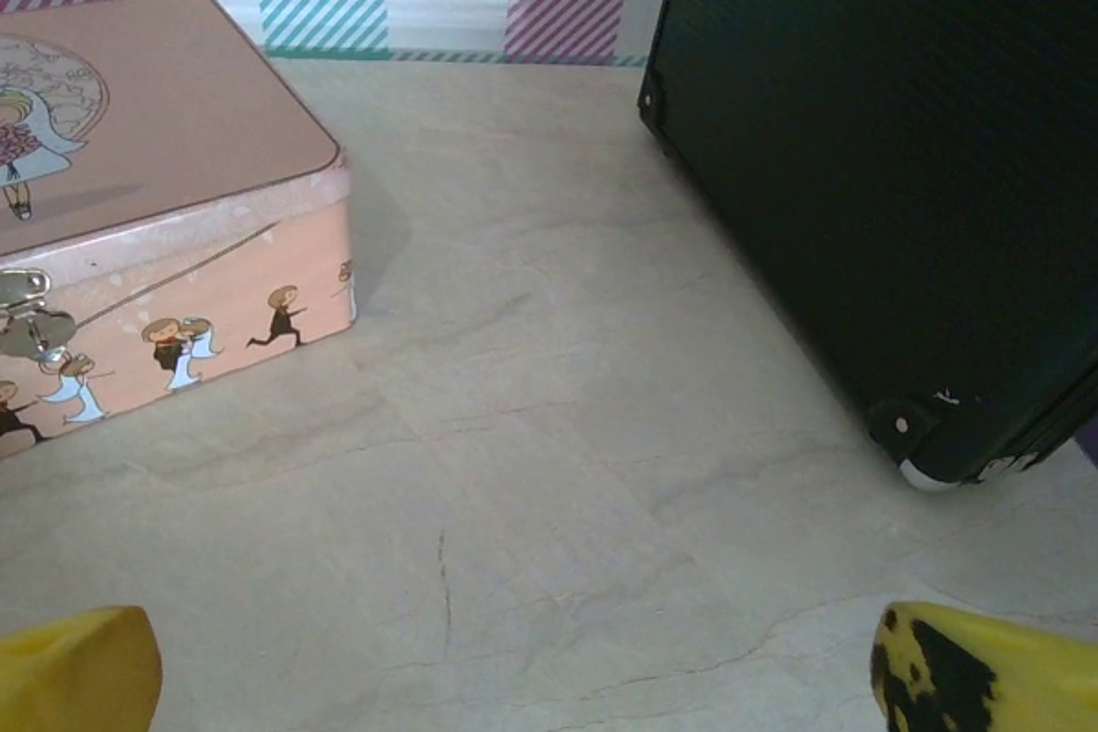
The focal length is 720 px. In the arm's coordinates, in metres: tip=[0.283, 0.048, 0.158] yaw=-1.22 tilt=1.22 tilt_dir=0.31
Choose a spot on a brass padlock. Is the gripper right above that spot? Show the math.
Brass padlock: at (33, 332)
Spot straight below the gripper: below the picture
Gap right in the picture ≈ -0.154 m
Gap up in the picture ≈ 0.138 m
Picture right, in the arm's axes = (cos(yaw), sin(yaw)) = (cos(-1.22), sin(-1.22)) = (0.344, -0.939)
Picture up, in the arm's axes = (-sin(yaw), cos(yaw)) = (0.939, 0.344)
Move = gap right × picture right + gap up × picture up = -0.154 × (0.344, -0.939) + 0.138 × (0.939, 0.344) = (0.077, 0.192) m
New position = tip + move = (0.283, 0.048) + (0.077, 0.192) = (0.360, 0.240) m
Distance to move = √(0.077² + 0.192²) = 0.207 m
Lined up (within 0.02 m)? 0.207 ≥ 0.02, so no
